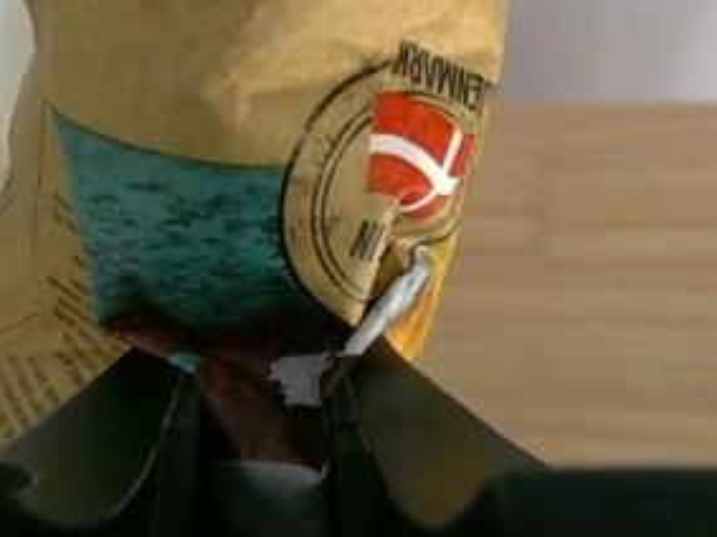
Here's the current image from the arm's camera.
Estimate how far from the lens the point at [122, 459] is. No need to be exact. 8 cm.
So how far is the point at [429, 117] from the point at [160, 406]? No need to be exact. 4 cm.
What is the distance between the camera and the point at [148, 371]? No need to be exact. 10 cm.
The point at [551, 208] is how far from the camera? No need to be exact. 49 cm.
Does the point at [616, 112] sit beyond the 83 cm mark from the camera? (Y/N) N.
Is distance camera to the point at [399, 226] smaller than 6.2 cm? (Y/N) N.
